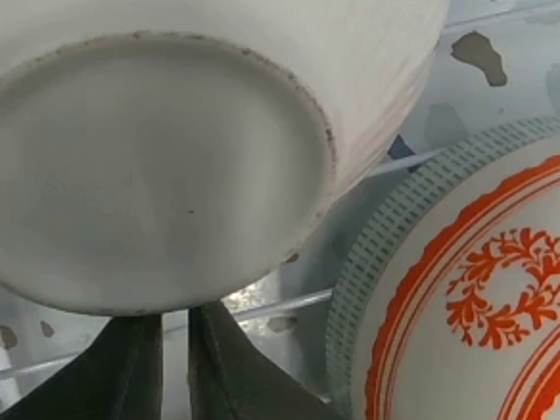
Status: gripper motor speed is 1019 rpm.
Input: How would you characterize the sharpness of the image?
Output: Somewhat soft, with limited fine detail
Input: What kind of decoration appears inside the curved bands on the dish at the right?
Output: An orange-red leafy scroll motif
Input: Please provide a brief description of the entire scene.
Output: A large, plain white round object fills the upper left of the view, with dark gripper fingers visible below it. To the right is part of a round, pale dish with orange-red decoration and a grey-green patterned rim. Both appear above a light, speckled tiled surface.
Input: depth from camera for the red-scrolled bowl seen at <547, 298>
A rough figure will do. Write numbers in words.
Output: Fifteen centimetres.
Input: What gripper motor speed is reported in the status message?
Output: 1019 rpm
